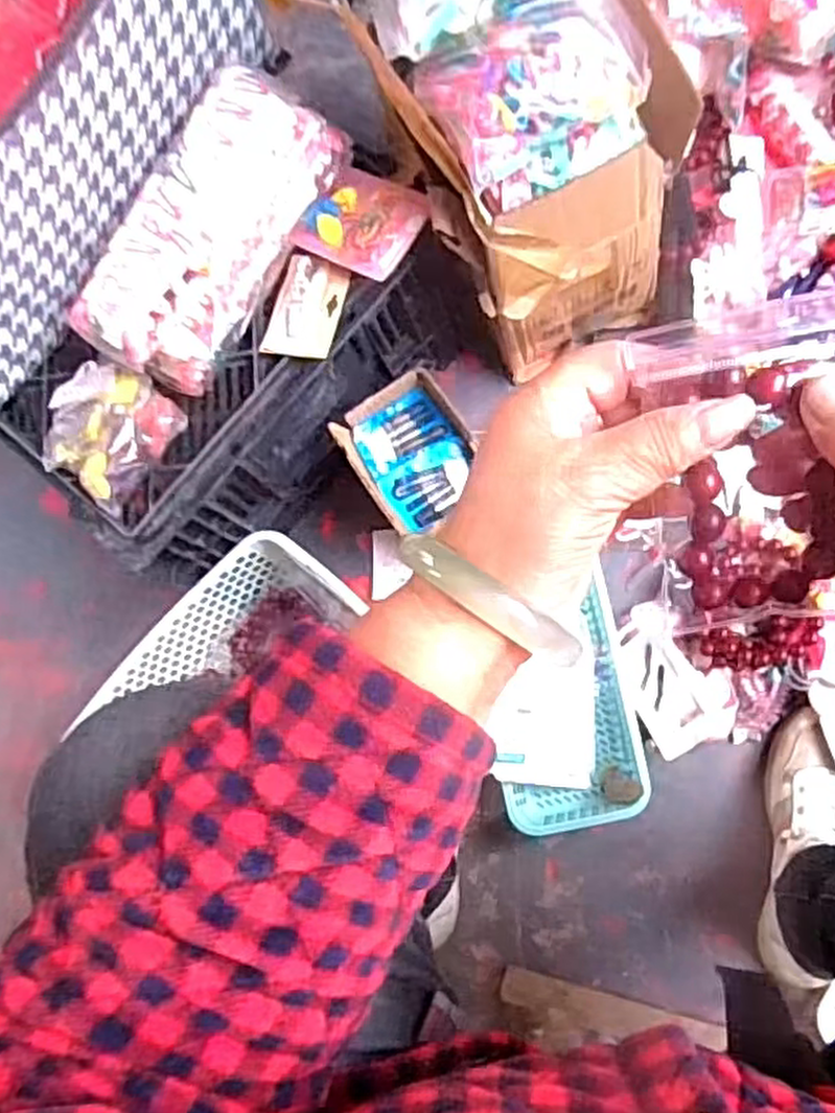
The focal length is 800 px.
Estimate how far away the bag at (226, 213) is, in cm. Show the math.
Edge pixels: (289, 95), (126, 367)
Physical size ≈ 24.0 cm
Size in pixels = √((289 - 126)² + (367 - 95)²) = 317 px
Depth = focal length · physical size / size in pixels = 800 · 24.0 / 317 = 60.6 cm
